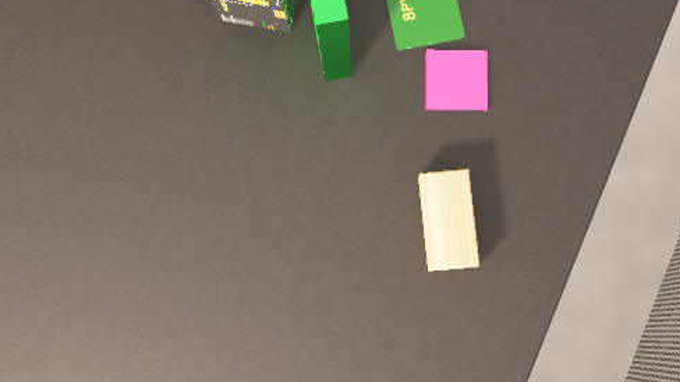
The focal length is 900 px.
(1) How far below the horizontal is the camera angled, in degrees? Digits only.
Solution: 81
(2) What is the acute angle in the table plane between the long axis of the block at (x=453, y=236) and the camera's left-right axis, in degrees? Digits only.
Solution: 85
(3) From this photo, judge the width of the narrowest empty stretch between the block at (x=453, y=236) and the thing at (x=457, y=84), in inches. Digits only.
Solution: 2
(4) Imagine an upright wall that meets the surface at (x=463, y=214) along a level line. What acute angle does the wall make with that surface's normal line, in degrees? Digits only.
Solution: 0
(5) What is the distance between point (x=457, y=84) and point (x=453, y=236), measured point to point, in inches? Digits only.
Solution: 5
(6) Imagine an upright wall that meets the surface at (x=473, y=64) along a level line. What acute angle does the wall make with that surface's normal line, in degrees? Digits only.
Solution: 0
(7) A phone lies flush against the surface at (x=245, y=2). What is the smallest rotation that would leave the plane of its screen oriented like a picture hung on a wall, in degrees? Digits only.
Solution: 1
